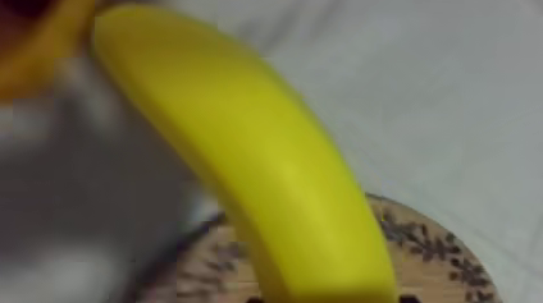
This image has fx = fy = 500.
Question: Distance from camera to the wooden board near x=455, y=281: does it exceed 25 cm?
Answer: Yes

Question: Distance from camera to point x=411, y=77: does it exceed 20 cm?
Answer: Yes

Question: Distance from camera to point x=451, y=81: does it exceed 80 cm?
Answer: No

Question: Distance from camera to point x=33, y=275: does it exceed 10 cm?
Answer: Yes

Question: Distance from camera to point x=5, y=287: does it exceed 54 cm?
Answer: No

Question: Distance from camera to point x=283, y=47: does it exceed 10 cm?
Answer: Yes

Question: which is nearer, point x=493, y=275 or point x=69, y=134
Answer: Point x=69, y=134 is in front.

Question: need distance the wooden board near x=455, y=281 to point x=5, y=287
Answer: Somewhere around 31.9 cm.

